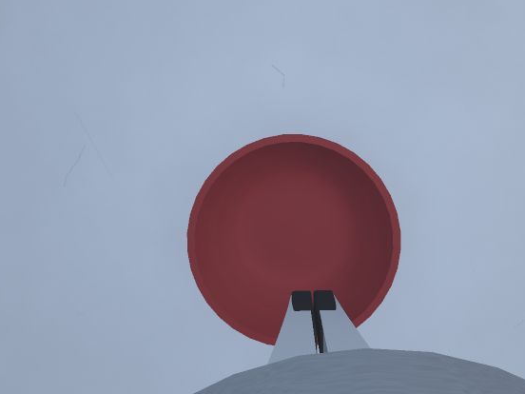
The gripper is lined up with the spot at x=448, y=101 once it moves seven centimetres to the right and eight centimetres up.
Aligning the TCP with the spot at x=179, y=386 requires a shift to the left.
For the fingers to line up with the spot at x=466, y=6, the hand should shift seven centimetres to the right.
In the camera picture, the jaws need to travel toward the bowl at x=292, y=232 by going up.
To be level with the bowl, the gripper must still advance two centimetres.
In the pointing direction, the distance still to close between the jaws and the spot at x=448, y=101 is three centimetres.
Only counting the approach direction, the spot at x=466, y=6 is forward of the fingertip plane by three centimetres.
